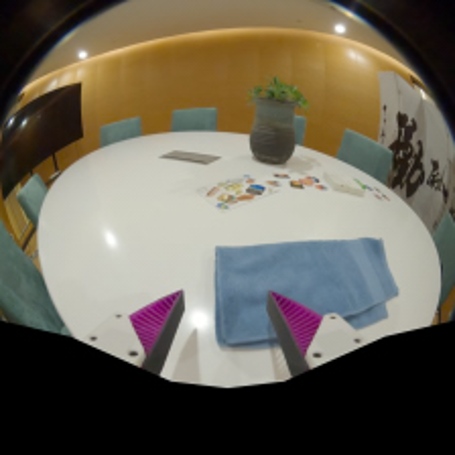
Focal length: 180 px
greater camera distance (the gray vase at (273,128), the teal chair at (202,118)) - The teal chair.
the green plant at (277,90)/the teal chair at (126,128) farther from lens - The teal chair.
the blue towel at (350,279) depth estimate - 0.253 m.
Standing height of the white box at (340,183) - 0.030 m.
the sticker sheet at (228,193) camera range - 0.493 m.
